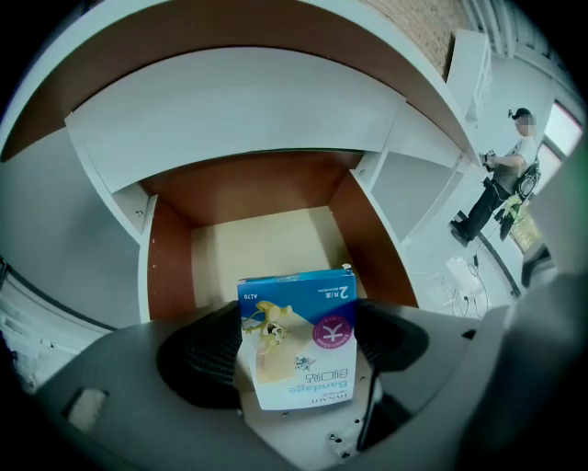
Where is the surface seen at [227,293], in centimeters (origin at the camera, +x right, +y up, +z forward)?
(-10.4, -9.0, 19.0)

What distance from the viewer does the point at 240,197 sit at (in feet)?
0.637

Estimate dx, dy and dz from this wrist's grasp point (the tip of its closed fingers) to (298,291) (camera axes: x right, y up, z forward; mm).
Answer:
(-6, 17, -24)

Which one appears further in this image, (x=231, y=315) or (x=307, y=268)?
(x=307, y=268)

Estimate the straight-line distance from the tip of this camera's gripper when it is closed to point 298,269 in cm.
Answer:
11.4

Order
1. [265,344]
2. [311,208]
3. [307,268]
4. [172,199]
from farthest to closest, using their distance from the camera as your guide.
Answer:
[311,208] > [307,268] > [172,199] > [265,344]

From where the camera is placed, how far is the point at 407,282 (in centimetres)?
14.1

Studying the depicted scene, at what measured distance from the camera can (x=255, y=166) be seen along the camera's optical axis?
0.494 ft

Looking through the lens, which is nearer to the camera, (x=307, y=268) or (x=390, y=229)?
(x=390, y=229)

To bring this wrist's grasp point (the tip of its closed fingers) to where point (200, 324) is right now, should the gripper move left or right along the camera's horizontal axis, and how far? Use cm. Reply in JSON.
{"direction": "left", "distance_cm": 4.9}

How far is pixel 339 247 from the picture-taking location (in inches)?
9.96

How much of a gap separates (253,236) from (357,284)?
20.3 centimetres

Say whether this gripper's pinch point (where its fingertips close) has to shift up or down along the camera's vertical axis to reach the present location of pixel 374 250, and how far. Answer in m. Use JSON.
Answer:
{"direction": "up", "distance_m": 0.029}

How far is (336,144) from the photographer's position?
127 mm

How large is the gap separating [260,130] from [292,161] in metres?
0.071

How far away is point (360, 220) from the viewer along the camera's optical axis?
8.15 inches

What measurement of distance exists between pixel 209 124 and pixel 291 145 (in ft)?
0.230

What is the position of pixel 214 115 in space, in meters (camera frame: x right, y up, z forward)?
(-0.057, 0.084, 0.072)

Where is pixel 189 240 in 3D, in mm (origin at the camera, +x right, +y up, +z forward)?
(-183, -11, 207)

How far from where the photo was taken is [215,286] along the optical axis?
191 millimetres

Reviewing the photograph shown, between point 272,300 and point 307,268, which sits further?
point 307,268

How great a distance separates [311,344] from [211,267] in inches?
7.52

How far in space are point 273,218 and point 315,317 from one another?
0.665 ft

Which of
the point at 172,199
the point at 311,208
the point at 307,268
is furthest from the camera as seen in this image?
the point at 311,208

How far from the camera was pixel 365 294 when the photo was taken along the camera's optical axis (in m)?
0.219

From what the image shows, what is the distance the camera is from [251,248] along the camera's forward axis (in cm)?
22.6

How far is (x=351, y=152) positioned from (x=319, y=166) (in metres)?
0.049
